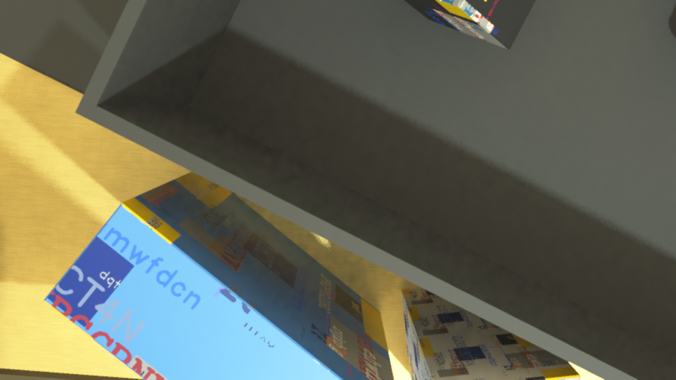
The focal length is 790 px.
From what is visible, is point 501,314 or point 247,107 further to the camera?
point 247,107

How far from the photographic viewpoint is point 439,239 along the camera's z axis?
53.2 cm

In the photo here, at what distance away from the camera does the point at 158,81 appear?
1.435ft

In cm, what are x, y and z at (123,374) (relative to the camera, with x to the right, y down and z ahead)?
(-16.0, 13.8, 58.7)

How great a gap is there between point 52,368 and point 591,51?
0.457m

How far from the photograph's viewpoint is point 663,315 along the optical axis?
579 mm

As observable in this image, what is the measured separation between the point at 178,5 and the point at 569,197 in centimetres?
31.8

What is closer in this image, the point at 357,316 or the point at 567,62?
the point at 357,316

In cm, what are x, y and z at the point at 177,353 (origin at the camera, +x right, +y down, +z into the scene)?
(-7.5, 7.6, 36.6)

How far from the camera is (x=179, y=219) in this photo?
40.7 cm

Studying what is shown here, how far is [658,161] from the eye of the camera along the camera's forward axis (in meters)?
0.567

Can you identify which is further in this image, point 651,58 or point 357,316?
point 651,58

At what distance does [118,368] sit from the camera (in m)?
0.586

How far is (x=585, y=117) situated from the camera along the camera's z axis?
1.851 ft

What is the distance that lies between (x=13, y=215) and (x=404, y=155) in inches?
11.34

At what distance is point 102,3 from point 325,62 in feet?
0.530

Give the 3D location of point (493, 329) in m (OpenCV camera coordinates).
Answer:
(0.091, 0.081, 0.460)

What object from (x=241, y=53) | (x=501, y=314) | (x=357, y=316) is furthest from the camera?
(x=241, y=53)

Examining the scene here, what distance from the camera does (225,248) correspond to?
1.381ft

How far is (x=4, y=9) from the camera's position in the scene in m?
0.551

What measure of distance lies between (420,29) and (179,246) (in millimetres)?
272

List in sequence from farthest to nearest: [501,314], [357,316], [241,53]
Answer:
[241,53], [357,316], [501,314]

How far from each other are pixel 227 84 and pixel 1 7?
165mm
